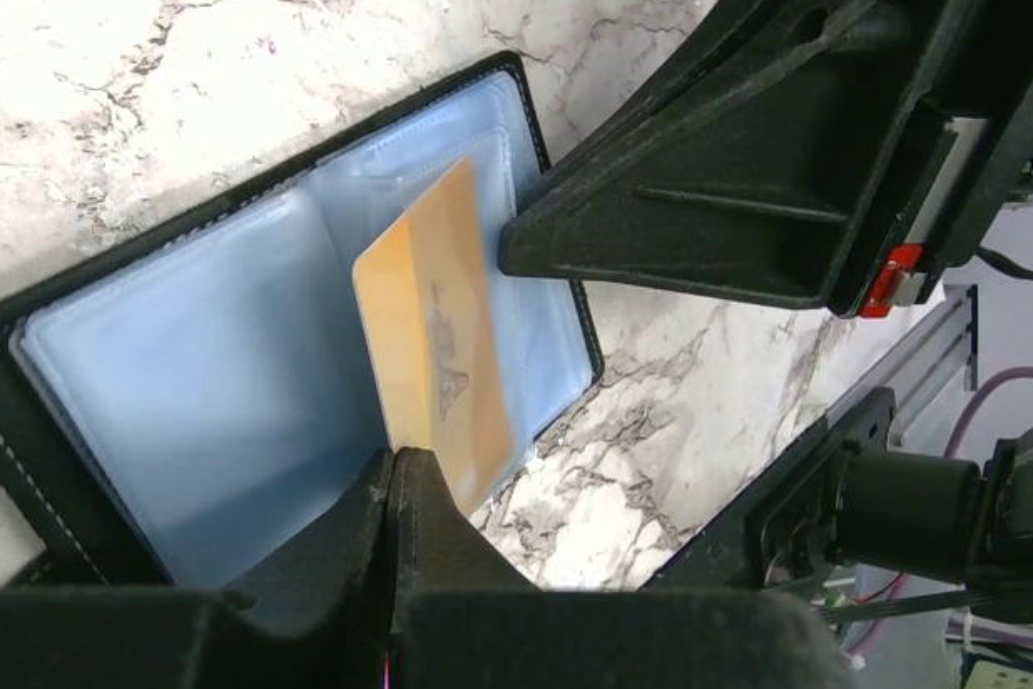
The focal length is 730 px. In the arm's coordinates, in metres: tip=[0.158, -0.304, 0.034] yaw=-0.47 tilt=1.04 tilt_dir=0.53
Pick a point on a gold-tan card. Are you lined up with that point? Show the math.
Gold-tan card: at (418, 273)
Spot straight below the gripper: (323, 448)
Error right in the image: about -0.002 m
Error up in the image: about 0.038 m
Image right, in the arm's axes = (cos(yaw), sin(yaw)) = (cos(-0.47), sin(-0.47)) = (0.892, -0.453)
Image up, in the arm's axes = (-sin(yaw), cos(yaw)) = (0.453, 0.892)
Move = error right * image right + error up * image up = -0.002 * (0.892, -0.453) + 0.038 * (0.453, 0.892) = (0.015, 0.035) m
New position = tip + move = (0.158, -0.304) + (0.015, 0.035) = (0.173, -0.269) m
Length of the move = sqrt(0.015^2 + 0.035^2) = 0.038 m
Lined up (within 0.02 m)? 0.038 >= 0.02, so no
